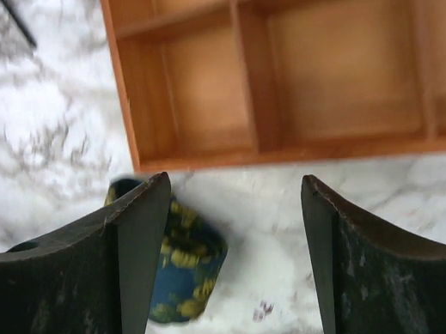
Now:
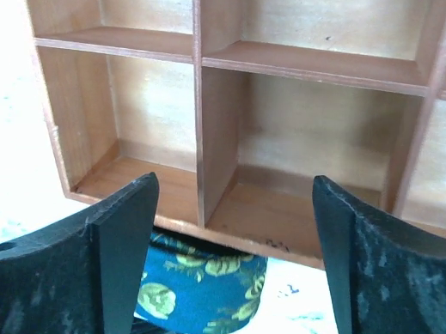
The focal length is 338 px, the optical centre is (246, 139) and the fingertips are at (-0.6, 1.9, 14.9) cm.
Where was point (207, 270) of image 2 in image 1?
[172, 259]
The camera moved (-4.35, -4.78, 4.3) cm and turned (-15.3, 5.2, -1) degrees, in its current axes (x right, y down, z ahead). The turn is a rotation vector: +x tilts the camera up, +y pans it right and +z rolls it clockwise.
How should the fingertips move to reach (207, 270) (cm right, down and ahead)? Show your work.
In image 1: (172, 259)
Lens distortion: small
Corrected for the turn = (172, 259) rotated by (15.3, -5.2, 1) degrees = (143, 164)
Disparity in y = 164 − 270 = -106 px
Pixels from centre = 164 − 139 = 25 px
Depth = (focal length × move down − pixels from centre × move ahead) ÷ disparity = (338 × (-4.78) − 25 × 4.3) ÷ (-106) = (-1615.64 − 107.5) ÷ (-106) = -1723.14 ÷ (-106) = 16.3 cm
Right of the camera = (x − centre x) × depth ÷ focal length = (207 − 246) × 16.3 ÷ 338 = -1.9 cm
Down from the camera = (y − centre y) × depth ÷ focal length = (270 − 139) × 16.3 ÷ 338 = 6.3 cm
From the fingertips = (right, down, depth) − fingertips = (-1.9, 6.3, 16.3) − (-0.6, 1.9, 14.9) = (-1.3, 4.4, 1.4) cm
Between the fingers? no
